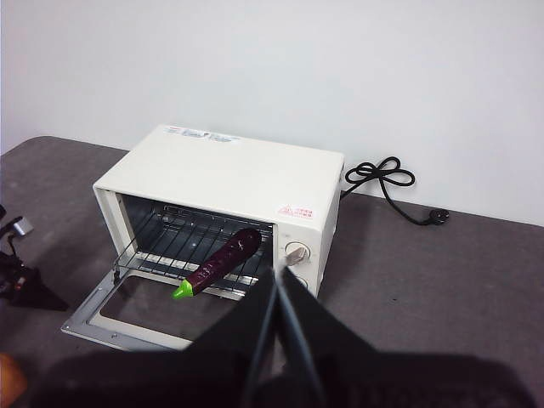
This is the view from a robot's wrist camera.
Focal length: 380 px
For this image, determine the depth of the eggplant.
=> 606 millimeters
Give me the width of the eggplant, please.
=> 35 millimeters
Sanity check: how long is the eggplant really?
=> 154 millimeters
